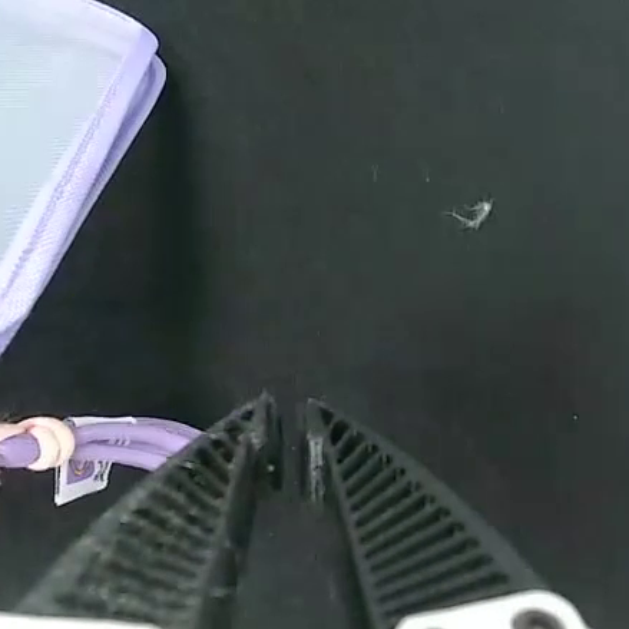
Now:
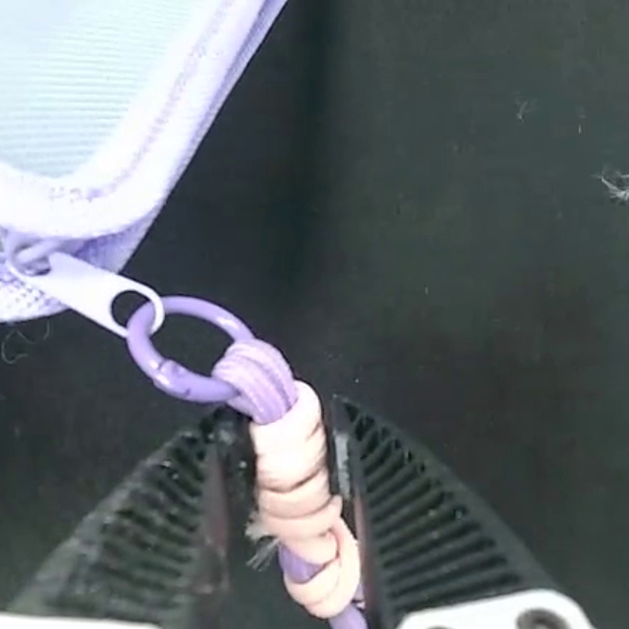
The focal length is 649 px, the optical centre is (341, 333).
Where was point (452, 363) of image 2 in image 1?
[355, 388]
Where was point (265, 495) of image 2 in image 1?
hidden
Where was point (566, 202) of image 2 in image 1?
[432, 243]
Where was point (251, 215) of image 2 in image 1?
[172, 299]
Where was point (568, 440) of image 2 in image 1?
[463, 435]
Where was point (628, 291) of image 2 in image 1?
[495, 305]
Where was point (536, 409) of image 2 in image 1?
[432, 413]
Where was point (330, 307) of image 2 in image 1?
[247, 360]
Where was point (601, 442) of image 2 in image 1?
[491, 431]
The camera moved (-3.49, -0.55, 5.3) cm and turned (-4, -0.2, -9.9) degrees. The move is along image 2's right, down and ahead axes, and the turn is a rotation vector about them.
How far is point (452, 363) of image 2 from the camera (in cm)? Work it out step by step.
Same point in image 1: (355, 388)
Lens distortion: small
With the camera's turn undone = (355, 388) rotated by (4, 0.2, 9.9) degrees = (351, 345)
Disparity in x = 351 − 452 = -101 px
Pixels from centre = 351 − 341 = 10 px
Depth = (focal length × move right − pixels from centre × move ahead) / disparity = (649 × (-3.49) − 10 × 5.3) / (-101) = (-2265.01 − 53) / (-101) = -2318.01 / (-101) = 23.0 cm
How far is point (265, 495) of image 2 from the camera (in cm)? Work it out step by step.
Same point in image 1: hidden, so can't triangulate
Depth ≈ 12.5 cm
